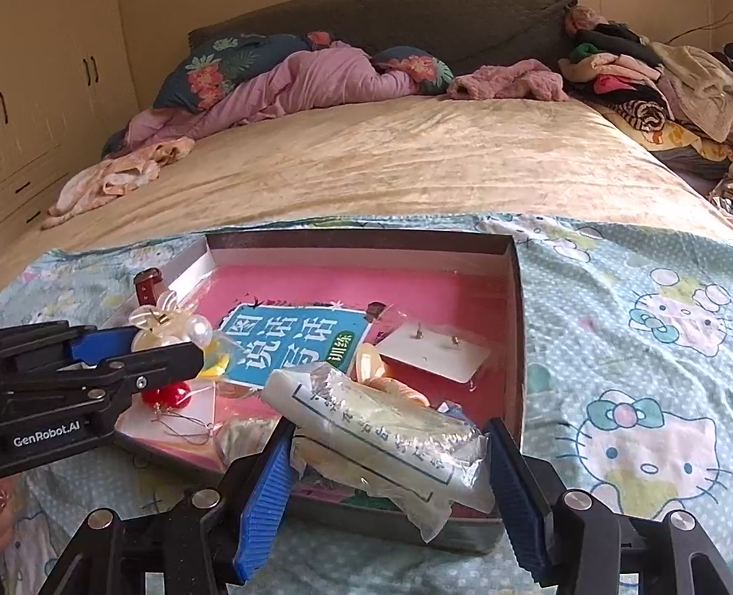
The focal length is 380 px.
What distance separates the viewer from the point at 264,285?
33.0cm

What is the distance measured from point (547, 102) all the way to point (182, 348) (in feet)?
4.283

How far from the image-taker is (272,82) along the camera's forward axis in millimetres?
1251

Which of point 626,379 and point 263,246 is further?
point 263,246

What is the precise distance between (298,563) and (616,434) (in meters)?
0.171

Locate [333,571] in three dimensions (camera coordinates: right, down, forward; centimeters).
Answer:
(-1.7, 11.9, 13.5)

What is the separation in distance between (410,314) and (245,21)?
7.353 ft

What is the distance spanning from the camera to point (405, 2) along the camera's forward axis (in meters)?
1.439

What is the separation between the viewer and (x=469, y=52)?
4.859 feet

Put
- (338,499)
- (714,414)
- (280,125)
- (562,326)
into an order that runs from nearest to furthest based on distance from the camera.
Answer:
(338,499) < (714,414) < (562,326) < (280,125)

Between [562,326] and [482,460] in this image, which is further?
[562,326]

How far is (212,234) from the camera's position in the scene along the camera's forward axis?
367 millimetres

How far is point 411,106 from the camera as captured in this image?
107.5 centimetres

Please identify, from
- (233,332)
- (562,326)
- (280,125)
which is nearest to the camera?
(562,326)

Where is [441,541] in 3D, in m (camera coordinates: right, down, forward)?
(0.029, 0.098, 0.129)

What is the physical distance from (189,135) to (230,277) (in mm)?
1235

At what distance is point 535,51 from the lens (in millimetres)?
1404

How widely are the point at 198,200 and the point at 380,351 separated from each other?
1.653ft

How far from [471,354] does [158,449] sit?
0.579 feet

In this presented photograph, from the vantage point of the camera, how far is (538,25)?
133.4 centimetres

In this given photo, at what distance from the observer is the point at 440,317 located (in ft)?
0.861

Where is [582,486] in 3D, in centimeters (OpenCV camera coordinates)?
(10.1, 8.7, 14.1)

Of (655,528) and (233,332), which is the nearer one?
(655,528)
